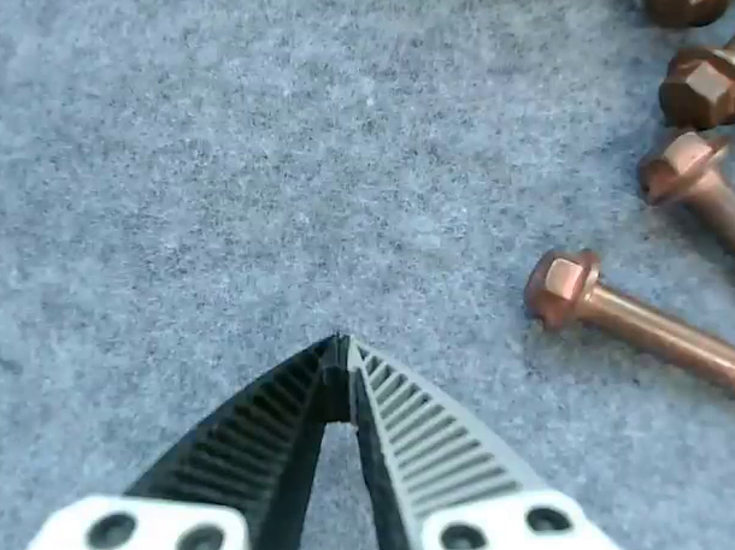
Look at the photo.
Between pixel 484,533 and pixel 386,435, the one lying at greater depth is pixel 386,435.
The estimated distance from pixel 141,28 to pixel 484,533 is 144mm.
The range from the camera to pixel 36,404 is 144mm.
